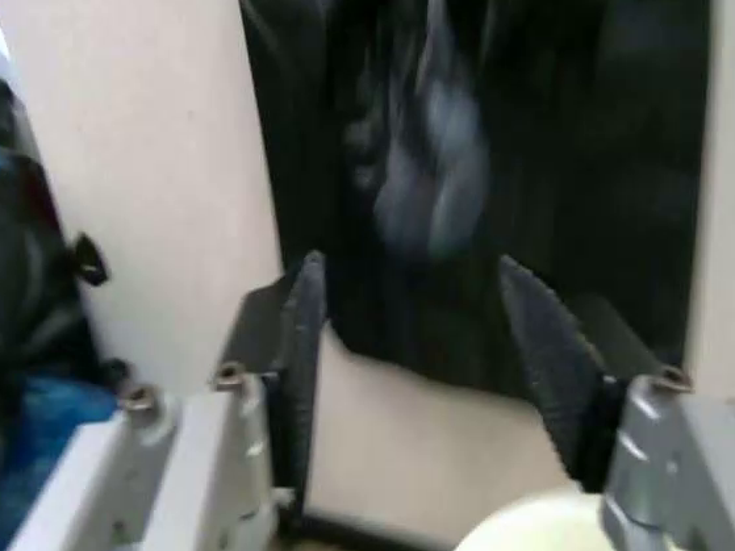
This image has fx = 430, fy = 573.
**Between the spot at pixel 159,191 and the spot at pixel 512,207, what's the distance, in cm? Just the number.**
42.7

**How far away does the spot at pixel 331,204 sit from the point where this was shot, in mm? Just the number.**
388

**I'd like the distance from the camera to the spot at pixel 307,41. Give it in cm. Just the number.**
34.1

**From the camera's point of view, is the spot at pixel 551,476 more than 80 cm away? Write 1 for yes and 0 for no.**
0

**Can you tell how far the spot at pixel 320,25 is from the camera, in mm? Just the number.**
334

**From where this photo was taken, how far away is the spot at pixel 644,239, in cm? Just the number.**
30.2

